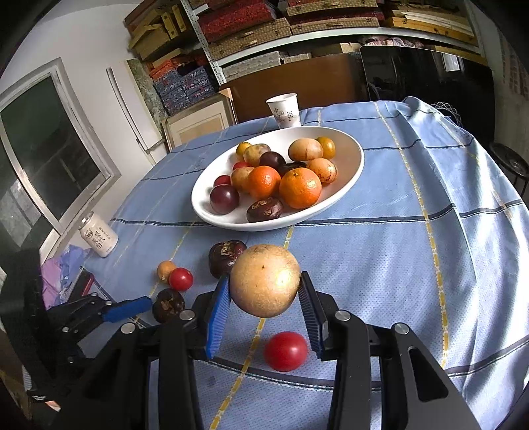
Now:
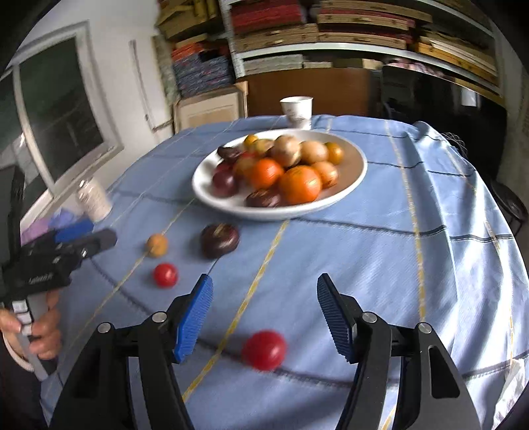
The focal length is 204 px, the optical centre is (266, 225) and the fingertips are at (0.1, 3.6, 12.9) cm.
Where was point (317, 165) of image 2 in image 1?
[314, 163]
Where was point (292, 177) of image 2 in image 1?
[291, 180]
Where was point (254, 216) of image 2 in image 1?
[258, 227]
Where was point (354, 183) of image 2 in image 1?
[355, 174]
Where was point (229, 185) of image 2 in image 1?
[229, 199]
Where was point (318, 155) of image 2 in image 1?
[312, 152]
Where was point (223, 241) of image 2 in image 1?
[231, 258]
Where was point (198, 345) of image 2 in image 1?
[224, 364]
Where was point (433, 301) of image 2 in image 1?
[452, 286]
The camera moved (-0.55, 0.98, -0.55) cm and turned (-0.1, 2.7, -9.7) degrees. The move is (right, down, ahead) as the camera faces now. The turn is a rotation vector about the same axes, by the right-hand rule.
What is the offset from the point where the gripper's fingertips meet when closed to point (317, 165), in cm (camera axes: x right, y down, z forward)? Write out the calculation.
Match in image 1: (314, 163)
Lens distortion: small
Without the rotation = (314, 163) rotated by (0.1, -2.7, 9.7) degrees = (314, 171)
Disparity in y = 171 − 165 = 6 px, too small to triangulate
Estimated depth ≈ 24.3 cm
Right of the camera ≈ 6.5 cm
Down from the camera ≈ -7.5 cm
From the fingertips = (right, down, depth) − fingertips = (6.5, -7.5, 24.3) − (0.1, 3.6, 12.9) = (6.4, -11.1, 11.4) cm
Between the fingers? no
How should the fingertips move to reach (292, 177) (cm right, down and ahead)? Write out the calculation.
Match in image 1: (291, 180)
Lens distortion: small
Without the rotation = (291, 180) rotated by (0.1, -2.7, 9.7) degrees = (289, 184)
Disparity in y = 184 − 177 = 7 px, too small to triangulate
Estimated depth ≈ 22.3 cm
Right of the camera ≈ 3.0 cm
Down from the camera ≈ -5.4 cm
From the fingertips = (right, down, depth) − fingertips = (3.0, -5.4, 22.3) − (0.1, 3.6, 12.9) = (2.9, -9.0, 9.4) cm
Between the fingers? no
